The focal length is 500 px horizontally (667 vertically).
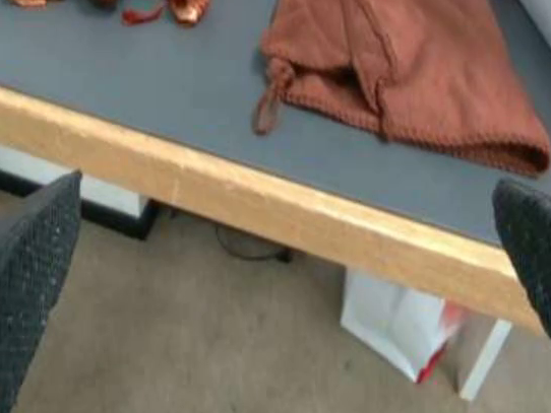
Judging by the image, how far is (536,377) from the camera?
45.42 inches

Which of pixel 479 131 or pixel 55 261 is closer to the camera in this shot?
pixel 55 261

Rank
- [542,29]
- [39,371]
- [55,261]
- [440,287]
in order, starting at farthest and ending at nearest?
[39,371], [542,29], [440,287], [55,261]

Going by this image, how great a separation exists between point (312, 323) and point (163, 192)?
94.0cm

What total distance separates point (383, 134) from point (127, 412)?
2.769ft

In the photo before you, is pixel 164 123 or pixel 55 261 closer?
pixel 55 261

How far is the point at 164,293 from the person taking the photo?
3.775ft

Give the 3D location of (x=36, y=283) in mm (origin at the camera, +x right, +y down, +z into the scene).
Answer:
(-44, 11, 88)

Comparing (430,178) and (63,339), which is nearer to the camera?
(430,178)

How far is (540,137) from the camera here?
27.1cm

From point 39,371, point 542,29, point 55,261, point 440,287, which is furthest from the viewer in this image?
point 39,371

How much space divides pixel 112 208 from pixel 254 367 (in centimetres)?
47.7

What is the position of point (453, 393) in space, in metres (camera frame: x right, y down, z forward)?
(0.377, 0.298, 1.097)

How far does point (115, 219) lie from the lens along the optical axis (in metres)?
1.239

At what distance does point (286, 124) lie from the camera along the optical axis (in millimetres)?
272

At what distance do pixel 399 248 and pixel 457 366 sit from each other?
0.999m

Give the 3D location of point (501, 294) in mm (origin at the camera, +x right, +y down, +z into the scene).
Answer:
(101, 30, 230)

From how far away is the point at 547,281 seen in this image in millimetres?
108

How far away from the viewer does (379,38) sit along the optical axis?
1.035 feet

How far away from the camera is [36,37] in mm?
292

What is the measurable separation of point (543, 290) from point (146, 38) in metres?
0.262

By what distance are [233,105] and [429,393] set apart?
37.23 inches

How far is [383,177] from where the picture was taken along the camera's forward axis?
0.834 feet
